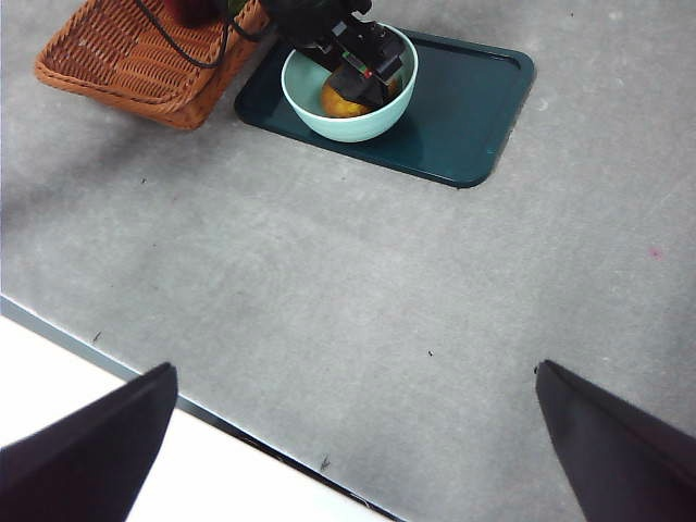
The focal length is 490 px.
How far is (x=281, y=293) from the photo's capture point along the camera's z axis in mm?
403

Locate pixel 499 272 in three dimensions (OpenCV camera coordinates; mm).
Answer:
(112, 10, 385)

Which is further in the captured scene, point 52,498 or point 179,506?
point 179,506

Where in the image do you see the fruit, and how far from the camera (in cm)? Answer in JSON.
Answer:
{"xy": [339, 103], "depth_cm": 43.6}

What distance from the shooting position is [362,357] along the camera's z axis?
1.213 ft

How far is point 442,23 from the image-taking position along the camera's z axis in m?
0.52

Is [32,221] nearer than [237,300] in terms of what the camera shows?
No

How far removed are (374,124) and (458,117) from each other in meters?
0.09

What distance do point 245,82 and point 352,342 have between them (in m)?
0.31

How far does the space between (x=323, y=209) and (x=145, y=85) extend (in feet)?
0.84

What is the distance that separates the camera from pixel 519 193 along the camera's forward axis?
41.6cm

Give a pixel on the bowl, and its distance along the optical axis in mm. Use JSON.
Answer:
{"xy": [300, 103], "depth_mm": 438}

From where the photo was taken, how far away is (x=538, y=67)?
474 mm

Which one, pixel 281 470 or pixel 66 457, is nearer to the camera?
pixel 66 457

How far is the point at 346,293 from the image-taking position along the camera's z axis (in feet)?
1.30

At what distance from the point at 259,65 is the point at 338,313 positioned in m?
0.30

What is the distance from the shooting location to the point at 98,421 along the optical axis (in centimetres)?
9.2

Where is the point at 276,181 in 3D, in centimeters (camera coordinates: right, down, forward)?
(-7.5, -7.3, 45.7)

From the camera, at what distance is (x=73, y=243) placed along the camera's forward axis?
1.491ft
